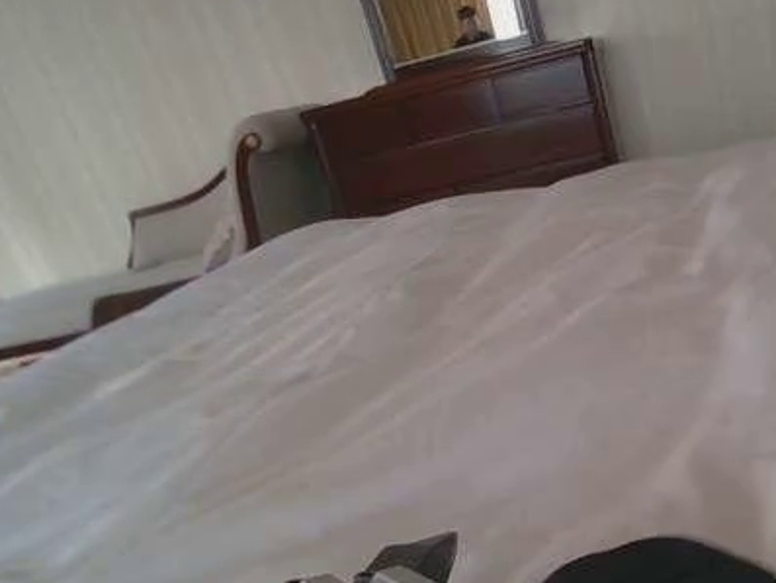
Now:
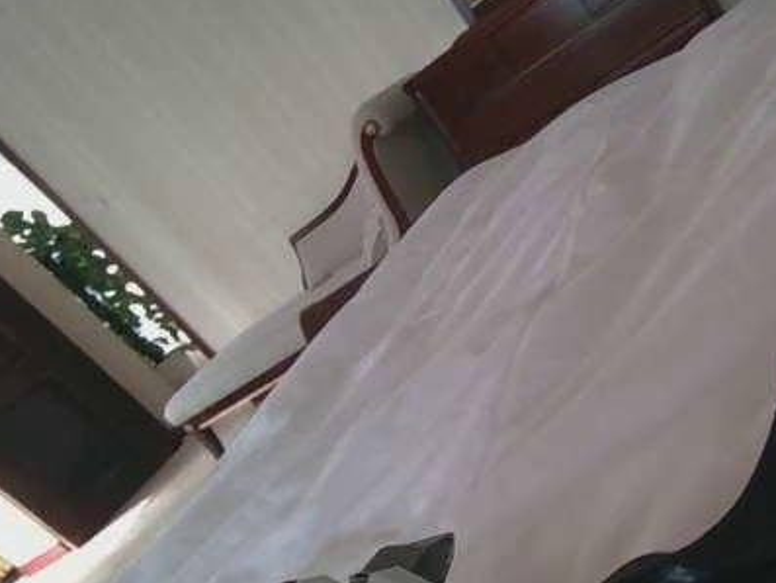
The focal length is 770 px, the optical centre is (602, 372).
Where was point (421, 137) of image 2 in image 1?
[302, 168]
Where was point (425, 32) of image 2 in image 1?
[343, 72]
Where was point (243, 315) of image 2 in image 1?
[46, 271]
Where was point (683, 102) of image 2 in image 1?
[509, 242]
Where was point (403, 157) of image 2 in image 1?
[276, 180]
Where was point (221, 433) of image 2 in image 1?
out of view
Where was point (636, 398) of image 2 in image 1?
[298, 511]
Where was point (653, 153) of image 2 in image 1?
[459, 280]
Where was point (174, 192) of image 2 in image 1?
[17, 124]
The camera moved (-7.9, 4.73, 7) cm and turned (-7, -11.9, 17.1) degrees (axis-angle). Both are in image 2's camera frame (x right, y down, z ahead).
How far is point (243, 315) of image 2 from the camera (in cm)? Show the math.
Same point in image 1: (46, 271)
Lens distortion: too large to triangulate
Depth ~ 418.5 cm
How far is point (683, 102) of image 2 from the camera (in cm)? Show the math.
Same point in image 1: (509, 242)
Lens distortion: small
Without the rotation = (509, 242) rotated by (7, 11.9, -17.1) degrees = (618, 156)
Shift in x = 618 - 683 = -65 px
Pixels from centre = 618 - 602 = 16 px
Depth = (focal length * move right - pixels from centre * move ahead) / shift = (770 * (-7.9) - 16 * 7) / (-65) = (-6083 - 112) / (-65) = -6195 / (-65) = 95.3 cm
